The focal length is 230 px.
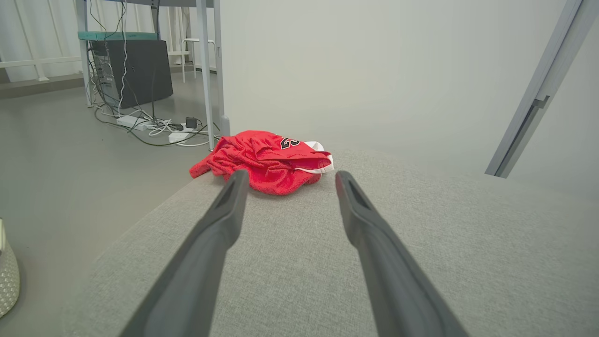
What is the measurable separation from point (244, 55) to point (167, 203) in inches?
28.17

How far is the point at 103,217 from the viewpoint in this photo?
83.9cm

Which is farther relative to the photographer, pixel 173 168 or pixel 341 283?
pixel 173 168

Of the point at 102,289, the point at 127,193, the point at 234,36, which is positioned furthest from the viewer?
the point at 127,193

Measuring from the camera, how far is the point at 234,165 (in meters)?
0.33

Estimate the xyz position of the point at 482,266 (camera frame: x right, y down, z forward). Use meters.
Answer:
(0.192, 0.111, 0.234)

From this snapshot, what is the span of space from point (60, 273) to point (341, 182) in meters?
0.96

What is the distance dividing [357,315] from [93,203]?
114.4 cm

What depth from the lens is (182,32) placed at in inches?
109.37

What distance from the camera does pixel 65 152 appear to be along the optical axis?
1.22m

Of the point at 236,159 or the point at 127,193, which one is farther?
the point at 127,193

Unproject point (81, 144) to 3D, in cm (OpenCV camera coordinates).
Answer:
(-129.7, -10.2, 130.8)

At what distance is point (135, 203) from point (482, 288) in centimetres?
110.1

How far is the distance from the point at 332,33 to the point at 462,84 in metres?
0.41

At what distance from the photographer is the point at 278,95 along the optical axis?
0.87 m

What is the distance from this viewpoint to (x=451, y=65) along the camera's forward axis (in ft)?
2.07

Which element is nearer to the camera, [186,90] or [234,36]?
[234,36]

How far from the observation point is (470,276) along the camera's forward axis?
22.3 cm

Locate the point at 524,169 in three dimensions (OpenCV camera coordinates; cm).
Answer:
(67.8, 2.3, 66.4)

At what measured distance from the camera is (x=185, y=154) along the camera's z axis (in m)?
1.27

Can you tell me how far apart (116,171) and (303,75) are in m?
1.03

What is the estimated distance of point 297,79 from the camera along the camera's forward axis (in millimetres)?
816

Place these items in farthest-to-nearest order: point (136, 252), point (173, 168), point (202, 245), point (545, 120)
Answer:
point (173, 168) → point (545, 120) → point (136, 252) → point (202, 245)
